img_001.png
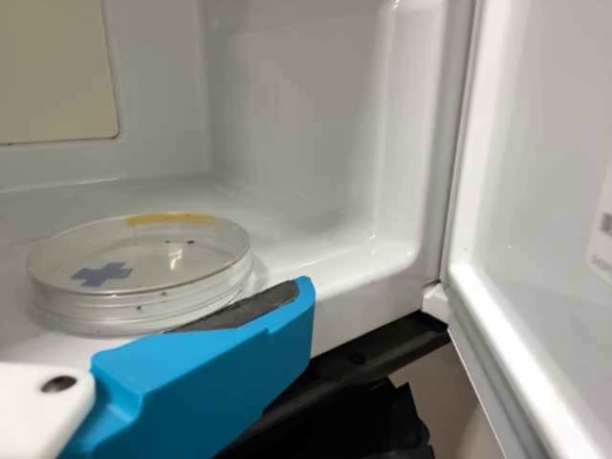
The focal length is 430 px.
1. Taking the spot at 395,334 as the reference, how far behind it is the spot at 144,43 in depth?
about 12.6 centimetres
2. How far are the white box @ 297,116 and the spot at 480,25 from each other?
about 13.4 centimetres
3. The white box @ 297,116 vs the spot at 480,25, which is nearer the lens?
the spot at 480,25
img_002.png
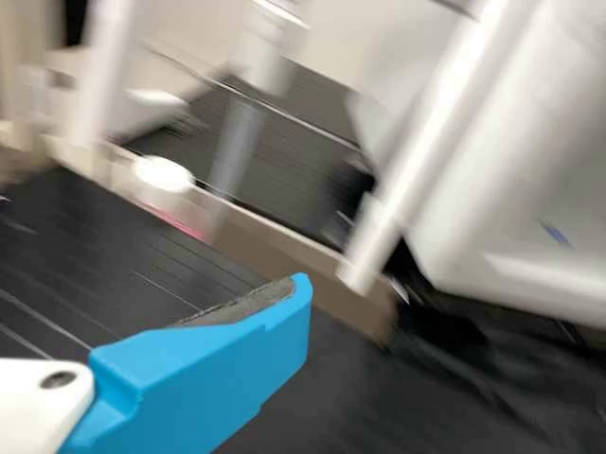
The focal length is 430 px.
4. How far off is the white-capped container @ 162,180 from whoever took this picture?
about 35.9 centimetres
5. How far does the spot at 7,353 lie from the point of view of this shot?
about 24.3 centimetres
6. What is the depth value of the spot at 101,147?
about 39.9 centimetres
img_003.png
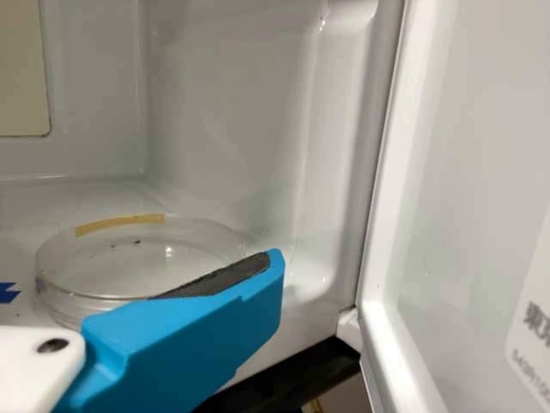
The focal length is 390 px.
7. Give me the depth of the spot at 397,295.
about 16.0 centimetres
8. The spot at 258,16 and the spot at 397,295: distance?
about 16.0 centimetres
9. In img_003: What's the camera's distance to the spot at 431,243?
about 13.6 centimetres
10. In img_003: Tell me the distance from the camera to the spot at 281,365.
about 19.1 centimetres
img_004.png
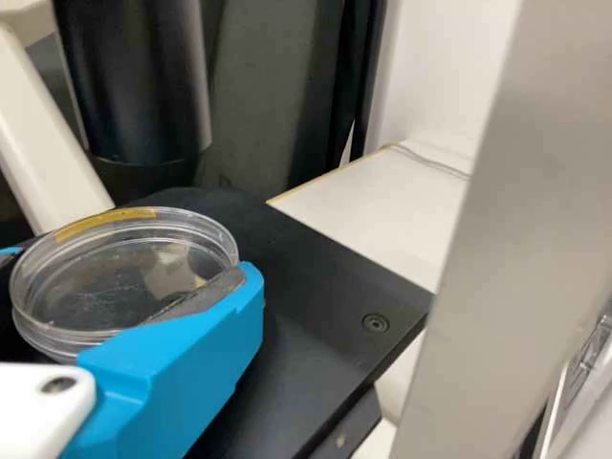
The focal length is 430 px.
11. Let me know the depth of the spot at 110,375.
about 6.8 centimetres
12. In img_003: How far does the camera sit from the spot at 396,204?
about 15.7 centimetres
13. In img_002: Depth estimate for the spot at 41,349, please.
about 25.1 centimetres
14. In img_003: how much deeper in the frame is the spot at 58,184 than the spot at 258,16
about 11.7 centimetres
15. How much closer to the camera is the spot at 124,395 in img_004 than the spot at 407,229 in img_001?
15.4 centimetres
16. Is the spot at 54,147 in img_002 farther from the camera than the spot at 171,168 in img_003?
yes
